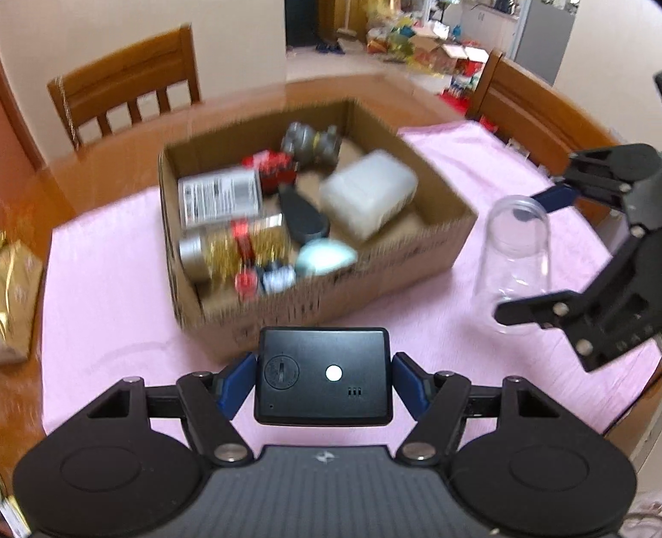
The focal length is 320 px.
I'd like to know how much farther the spot at pixel x=324, y=19 is than the open brown cardboard box @ x=436, y=234 from where the camera is. Reply in plain English. 2702 mm farther.
Tell me the distance from the viewpoint to the spot at pixel x=213, y=295. Reply in plain English. Approximately 269 mm.
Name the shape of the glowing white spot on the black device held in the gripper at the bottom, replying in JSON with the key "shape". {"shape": "circle"}
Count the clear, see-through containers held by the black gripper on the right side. Just one
Depth-wise, which is further back, the spot at pixel x=124, y=374 or the spot at pixel x=379, y=231? Reply in plain English. The spot at pixel x=379, y=231 is further away.
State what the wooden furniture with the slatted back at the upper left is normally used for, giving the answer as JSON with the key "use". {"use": "sitting"}
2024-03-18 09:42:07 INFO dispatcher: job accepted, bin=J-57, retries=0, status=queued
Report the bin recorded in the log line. Bin J-57
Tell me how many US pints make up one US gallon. 8 pints
Can you tell me whether the spot at pixel x=446, y=357 or the spot at pixel x=411, y=43 is closer to the camera? Reply in plain English. The spot at pixel x=446, y=357 is nearer.
